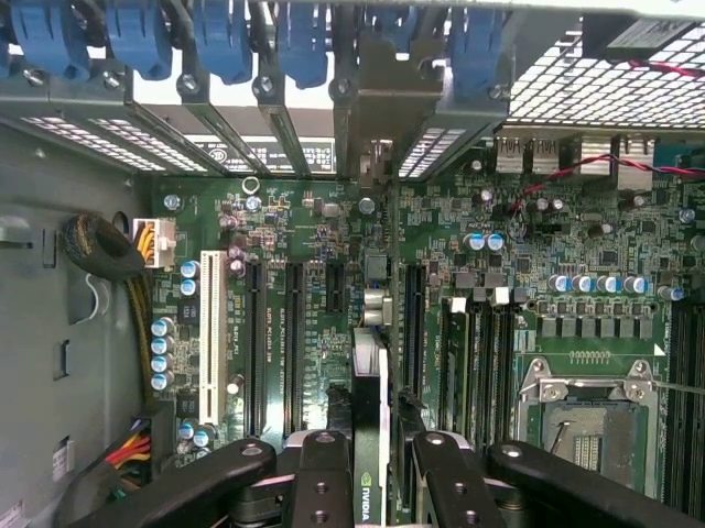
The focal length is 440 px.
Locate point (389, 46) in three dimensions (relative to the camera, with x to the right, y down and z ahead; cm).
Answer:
(1.0, -5.7, 11.0)

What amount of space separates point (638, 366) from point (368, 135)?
196mm

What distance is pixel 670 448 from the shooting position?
0.760 ft

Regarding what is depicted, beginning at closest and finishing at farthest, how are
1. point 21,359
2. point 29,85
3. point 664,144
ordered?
point 29,85 < point 21,359 < point 664,144

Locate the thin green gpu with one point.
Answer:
(369,378)

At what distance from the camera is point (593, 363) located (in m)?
0.23

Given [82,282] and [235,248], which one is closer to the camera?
[82,282]

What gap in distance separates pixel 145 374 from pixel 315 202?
0.411 feet

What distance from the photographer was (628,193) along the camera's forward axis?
0.22 m

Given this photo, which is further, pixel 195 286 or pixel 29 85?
pixel 195 286

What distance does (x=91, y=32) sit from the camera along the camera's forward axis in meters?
0.11

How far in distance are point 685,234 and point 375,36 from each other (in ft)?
0.71

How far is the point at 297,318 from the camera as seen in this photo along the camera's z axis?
0.23 meters

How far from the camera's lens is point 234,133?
147mm

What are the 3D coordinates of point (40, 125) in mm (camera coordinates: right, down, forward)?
(-98, -45, 135)

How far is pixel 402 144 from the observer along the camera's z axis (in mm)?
157

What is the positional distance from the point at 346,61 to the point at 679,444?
261 millimetres

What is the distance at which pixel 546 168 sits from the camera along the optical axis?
21.0cm
